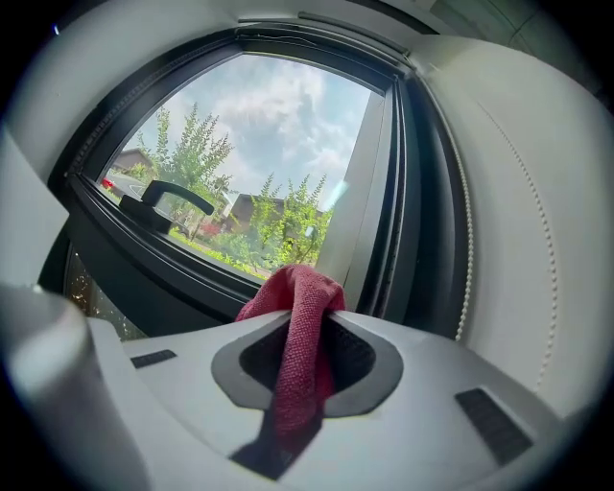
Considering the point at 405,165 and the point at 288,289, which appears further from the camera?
the point at 405,165

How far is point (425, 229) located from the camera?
14.7cm

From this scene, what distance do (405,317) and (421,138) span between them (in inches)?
11.29

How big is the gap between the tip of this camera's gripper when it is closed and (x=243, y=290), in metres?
0.058

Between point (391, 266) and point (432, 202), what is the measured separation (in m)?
0.101

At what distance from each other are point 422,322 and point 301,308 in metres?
0.127

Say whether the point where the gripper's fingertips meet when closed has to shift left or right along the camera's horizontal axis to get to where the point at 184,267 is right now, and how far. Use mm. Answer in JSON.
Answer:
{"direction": "left", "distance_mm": 111}

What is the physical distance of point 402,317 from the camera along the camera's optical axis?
4.96 inches

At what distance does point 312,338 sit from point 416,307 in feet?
0.395

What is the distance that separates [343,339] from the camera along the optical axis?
0.076 metres

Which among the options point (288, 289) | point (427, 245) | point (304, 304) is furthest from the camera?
point (427, 245)

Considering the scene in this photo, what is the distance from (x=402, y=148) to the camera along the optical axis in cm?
19.5

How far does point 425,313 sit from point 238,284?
18.7cm

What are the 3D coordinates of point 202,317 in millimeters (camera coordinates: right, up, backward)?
(-96, -69, -103)

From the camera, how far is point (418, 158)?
0.178m

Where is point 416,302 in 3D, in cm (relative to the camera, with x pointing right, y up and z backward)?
(11.2, -6.5, -12.6)

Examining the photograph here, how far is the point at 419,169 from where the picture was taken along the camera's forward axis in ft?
0.566

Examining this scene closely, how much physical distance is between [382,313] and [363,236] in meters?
0.113

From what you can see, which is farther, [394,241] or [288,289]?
[394,241]

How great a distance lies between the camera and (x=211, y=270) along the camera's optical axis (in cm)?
12.2

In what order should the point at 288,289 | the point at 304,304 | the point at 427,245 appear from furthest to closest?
the point at 427,245, the point at 288,289, the point at 304,304

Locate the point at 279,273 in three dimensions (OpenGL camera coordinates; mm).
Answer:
(-25, -27, -114)

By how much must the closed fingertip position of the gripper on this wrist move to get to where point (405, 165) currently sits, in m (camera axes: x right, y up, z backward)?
(0.141, 0.160, -0.062)

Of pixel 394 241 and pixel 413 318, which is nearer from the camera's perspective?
pixel 413 318

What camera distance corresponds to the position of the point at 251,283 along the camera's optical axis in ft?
0.444

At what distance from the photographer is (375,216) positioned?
0.193 m

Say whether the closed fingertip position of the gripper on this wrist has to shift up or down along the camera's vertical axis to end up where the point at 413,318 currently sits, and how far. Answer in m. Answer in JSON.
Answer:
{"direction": "down", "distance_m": 0.028}
